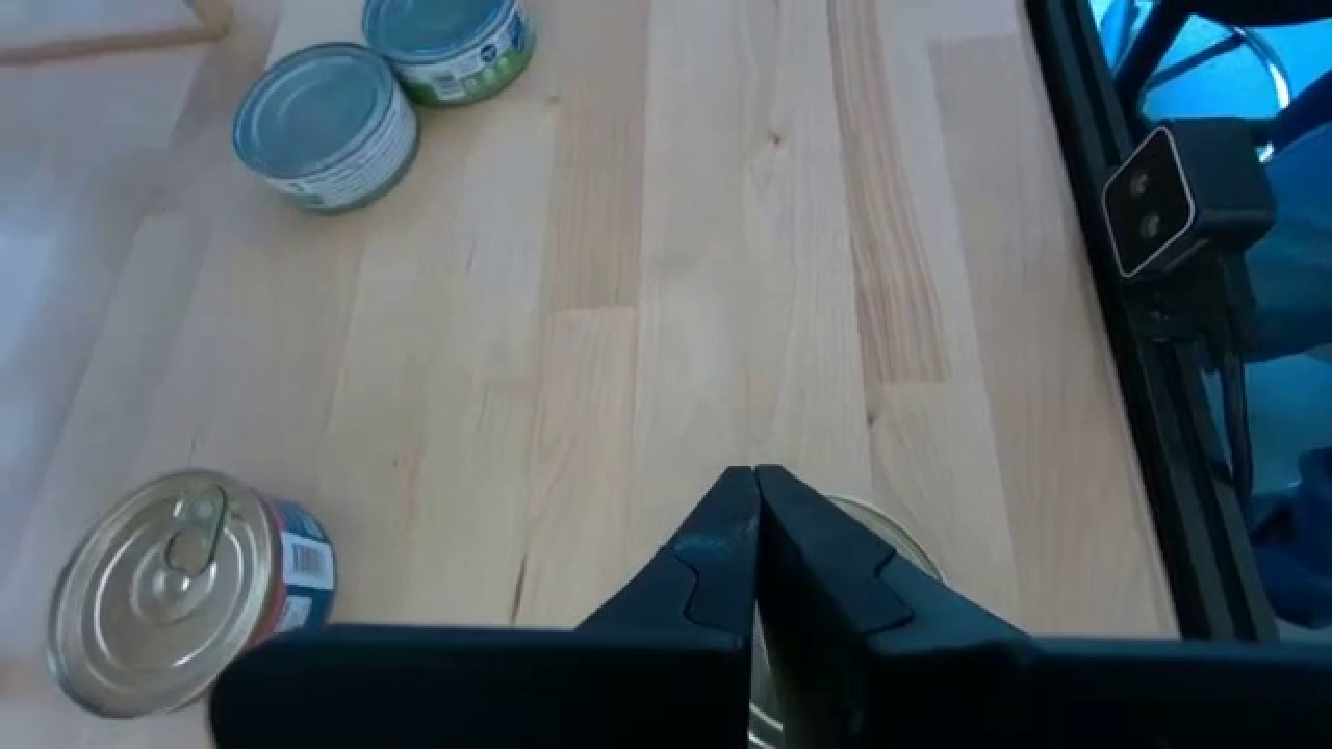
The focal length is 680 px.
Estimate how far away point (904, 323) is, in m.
0.278
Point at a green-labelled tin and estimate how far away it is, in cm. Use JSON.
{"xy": [454, 44], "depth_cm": 33.5}
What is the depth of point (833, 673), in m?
0.064
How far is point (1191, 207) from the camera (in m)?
0.218
